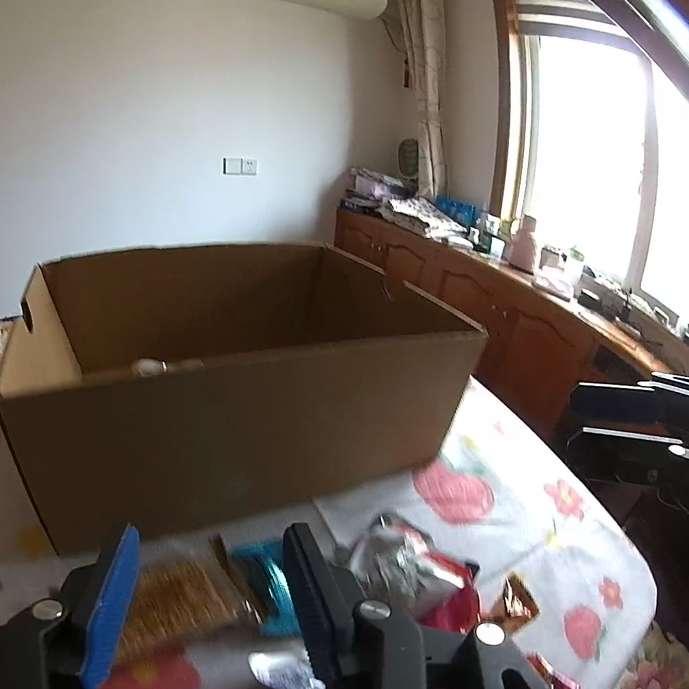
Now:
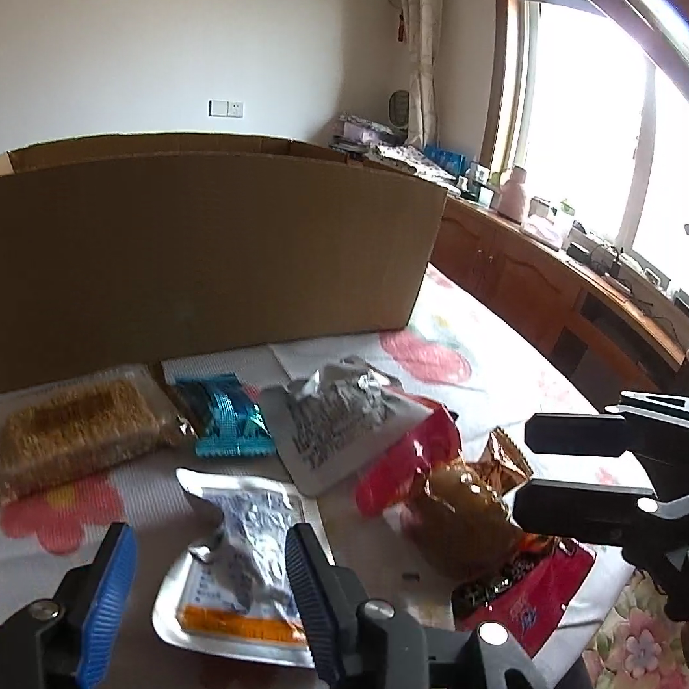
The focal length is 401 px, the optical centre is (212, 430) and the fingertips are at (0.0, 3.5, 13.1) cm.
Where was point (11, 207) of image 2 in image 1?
[79, 417]
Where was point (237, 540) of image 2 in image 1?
out of view
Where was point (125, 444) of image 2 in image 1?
[200, 630]
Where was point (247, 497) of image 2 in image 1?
[305, 673]
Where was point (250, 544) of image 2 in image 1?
out of view
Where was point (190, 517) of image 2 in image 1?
out of view
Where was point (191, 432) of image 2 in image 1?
[255, 615]
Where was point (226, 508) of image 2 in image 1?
out of view
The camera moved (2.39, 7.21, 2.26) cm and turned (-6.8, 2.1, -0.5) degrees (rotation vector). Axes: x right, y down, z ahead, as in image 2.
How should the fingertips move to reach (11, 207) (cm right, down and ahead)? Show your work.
Match in image 1: (79, 417)
Lens distortion: too large to triangulate
Depth: about 14.0 cm
Right of the camera: about -8.9 cm
Down from the camera: about -9.9 cm
Offset = (right, down, depth) - fingertips = (-8.9, -9.9, 14.0) - (0.0, 3.5, 13.1) = (-8.9, -13.4, 0.9) cm
Between the fingers? no
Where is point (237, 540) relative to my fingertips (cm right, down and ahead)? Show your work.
Match in image 1: out of view, so can't triangulate
Depth: about 13.4 cm
Right of the camera = (x - centre x) * depth / focal length = (237 - 212) * 13.4 / 401 = 0.8 cm
Down from the camera = (y - centre y) * depth / focal length = (540 - 430) * 13.4 / 401 = 3.7 cm
Offset = (right, down, depth) - fingertips = (0.8, 3.7, 13.4) - (0.0, 3.5, 13.1) = (0.8, 0.2, 0.3) cm
Between the fingers? yes
